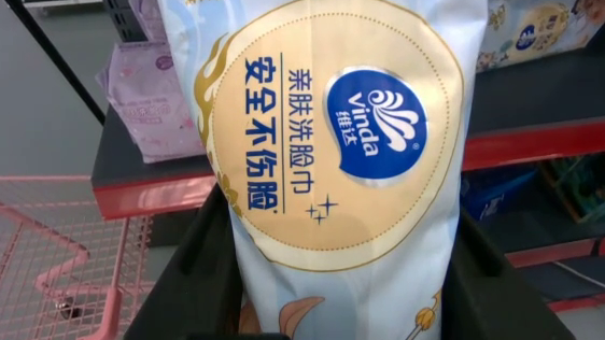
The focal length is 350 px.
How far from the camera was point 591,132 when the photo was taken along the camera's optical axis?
0.418 meters

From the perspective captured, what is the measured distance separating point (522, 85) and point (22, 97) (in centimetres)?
226.5

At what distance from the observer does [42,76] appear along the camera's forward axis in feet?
6.438

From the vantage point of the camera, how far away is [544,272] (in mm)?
1098

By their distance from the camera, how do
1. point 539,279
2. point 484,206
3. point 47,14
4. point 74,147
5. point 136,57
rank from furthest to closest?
point 47,14
point 74,147
point 539,279
point 484,206
point 136,57

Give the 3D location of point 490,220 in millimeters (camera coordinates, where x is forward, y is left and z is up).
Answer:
(802, -423, -113)

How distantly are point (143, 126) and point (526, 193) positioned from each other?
0.859 meters

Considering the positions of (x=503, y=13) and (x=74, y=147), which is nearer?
(x=503, y=13)

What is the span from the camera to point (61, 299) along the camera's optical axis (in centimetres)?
109.5

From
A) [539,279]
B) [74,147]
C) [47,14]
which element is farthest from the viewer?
[47,14]

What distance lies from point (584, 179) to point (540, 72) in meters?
0.449

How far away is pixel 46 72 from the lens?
1.985m

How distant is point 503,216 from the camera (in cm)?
80.9

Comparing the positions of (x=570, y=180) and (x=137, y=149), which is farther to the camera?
(x=570, y=180)

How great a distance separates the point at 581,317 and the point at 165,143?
51.83 inches

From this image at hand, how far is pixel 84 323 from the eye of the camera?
3.578 ft

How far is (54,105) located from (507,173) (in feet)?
6.701

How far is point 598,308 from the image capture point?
1095 millimetres

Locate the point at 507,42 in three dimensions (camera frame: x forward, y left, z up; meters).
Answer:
(0.435, -0.246, 0.153)

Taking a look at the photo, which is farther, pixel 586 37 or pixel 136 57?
pixel 586 37

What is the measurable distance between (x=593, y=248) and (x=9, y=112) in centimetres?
241.0

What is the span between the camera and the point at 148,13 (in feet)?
1.330

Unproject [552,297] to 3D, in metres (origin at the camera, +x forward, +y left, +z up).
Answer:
(1.060, -0.750, -0.382)
